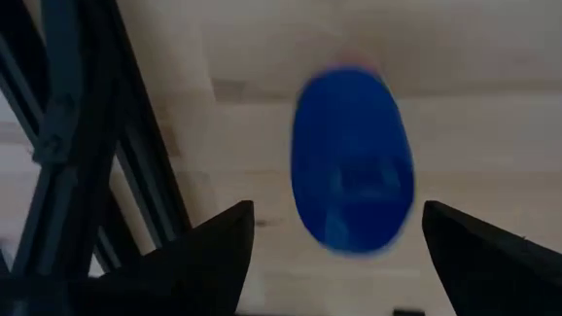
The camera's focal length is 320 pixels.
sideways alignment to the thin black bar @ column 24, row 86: 17.4 centimetres to the left
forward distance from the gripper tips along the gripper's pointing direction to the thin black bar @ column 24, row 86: 8.4 centimetres
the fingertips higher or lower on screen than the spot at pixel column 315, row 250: higher
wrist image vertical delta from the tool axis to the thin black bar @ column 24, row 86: 3.6 centimetres up
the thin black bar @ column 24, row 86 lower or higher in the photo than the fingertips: higher
